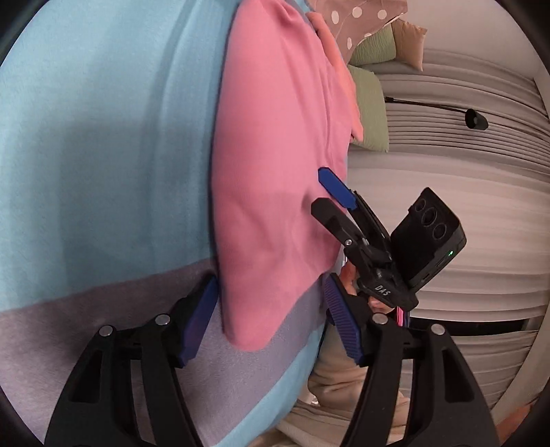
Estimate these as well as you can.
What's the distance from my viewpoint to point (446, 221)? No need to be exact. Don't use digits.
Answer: fourteen centimetres
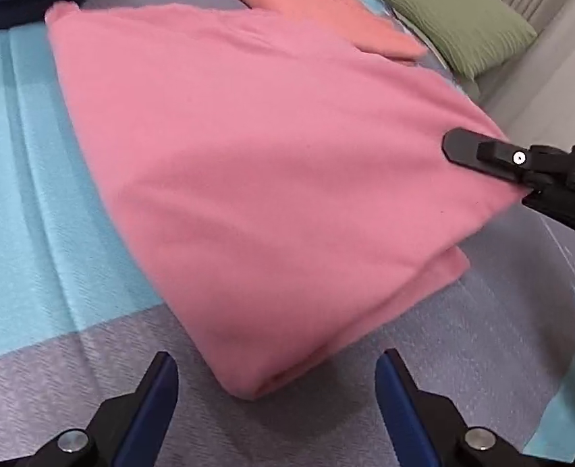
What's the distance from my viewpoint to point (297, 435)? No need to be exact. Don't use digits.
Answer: fifteen centimetres
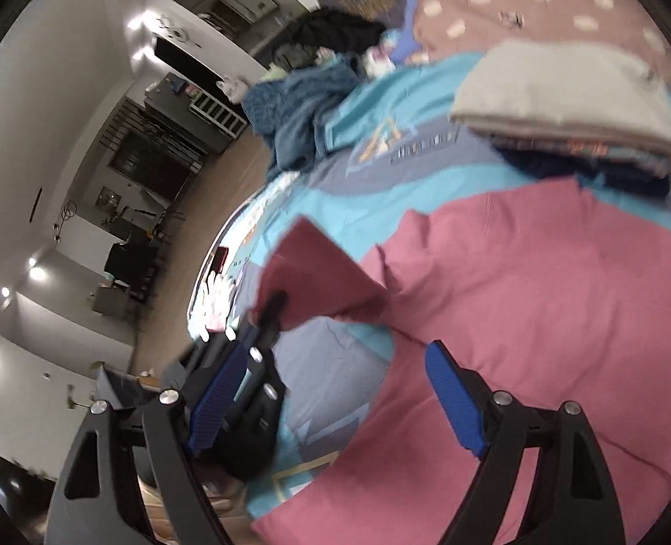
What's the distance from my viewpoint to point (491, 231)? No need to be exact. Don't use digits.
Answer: twenty-three centimetres
